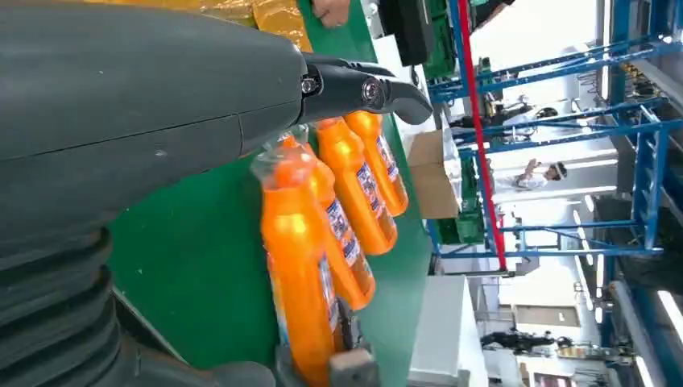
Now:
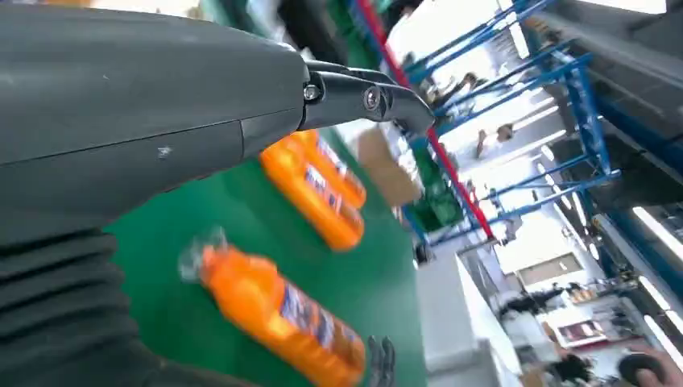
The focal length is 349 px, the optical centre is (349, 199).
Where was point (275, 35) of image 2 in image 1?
[368, 7]
